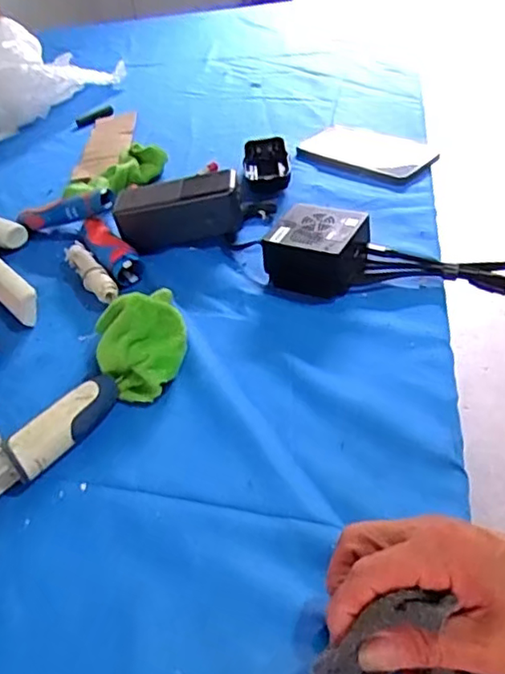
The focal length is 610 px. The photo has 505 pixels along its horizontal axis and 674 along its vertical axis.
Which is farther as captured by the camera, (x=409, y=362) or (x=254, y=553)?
(x=409, y=362)

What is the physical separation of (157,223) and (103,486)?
29.7 centimetres

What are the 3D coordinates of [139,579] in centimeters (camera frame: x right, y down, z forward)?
(-6.8, 14.5, 36.3)

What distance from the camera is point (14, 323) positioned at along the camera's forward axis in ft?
1.871

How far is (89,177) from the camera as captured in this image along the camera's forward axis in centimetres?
79.5

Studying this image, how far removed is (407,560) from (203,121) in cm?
75.5

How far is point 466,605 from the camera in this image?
27.7 cm

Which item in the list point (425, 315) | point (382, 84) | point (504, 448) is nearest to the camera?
point (425, 315)

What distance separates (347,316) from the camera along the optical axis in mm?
525

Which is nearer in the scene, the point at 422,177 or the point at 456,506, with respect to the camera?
the point at 456,506

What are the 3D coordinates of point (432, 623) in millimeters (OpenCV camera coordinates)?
(80, 127, 269)

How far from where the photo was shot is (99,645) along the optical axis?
1.106 ft

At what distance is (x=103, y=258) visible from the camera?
2.007ft

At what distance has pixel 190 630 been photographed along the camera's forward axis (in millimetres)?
335

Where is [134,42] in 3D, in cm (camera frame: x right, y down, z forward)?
(-23.2, -57.9, 122.5)

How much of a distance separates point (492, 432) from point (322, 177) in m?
0.711

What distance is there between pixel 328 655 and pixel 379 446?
0.544 ft

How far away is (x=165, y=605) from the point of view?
34.8 cm

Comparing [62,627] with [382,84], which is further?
[382,84]

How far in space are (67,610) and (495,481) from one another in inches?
36.94

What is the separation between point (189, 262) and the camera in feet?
2.030

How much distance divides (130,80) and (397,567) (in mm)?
1020

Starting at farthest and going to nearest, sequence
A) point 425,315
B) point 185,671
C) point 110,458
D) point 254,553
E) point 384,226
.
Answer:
point 384,226 → point 425,315 → point 110,458 → point 254,553 → point 185,671
